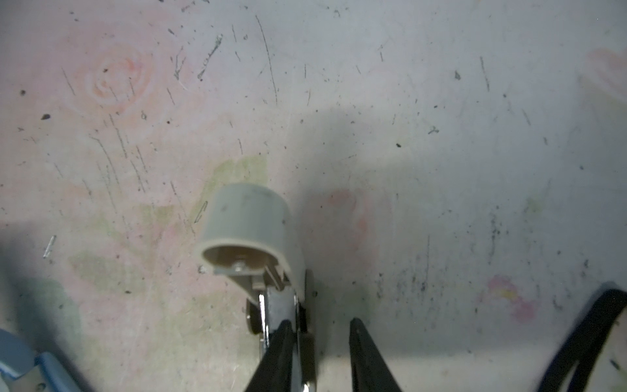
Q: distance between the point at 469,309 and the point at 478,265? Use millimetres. 22 millimetres
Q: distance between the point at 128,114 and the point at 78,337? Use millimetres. 117 millimetres
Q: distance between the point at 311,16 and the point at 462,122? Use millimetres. 101 millimetres
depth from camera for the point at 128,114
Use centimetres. 12.6 centimetres
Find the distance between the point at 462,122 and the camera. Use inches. 4.7 inches
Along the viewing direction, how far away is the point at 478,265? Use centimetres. 11.6 centimetres
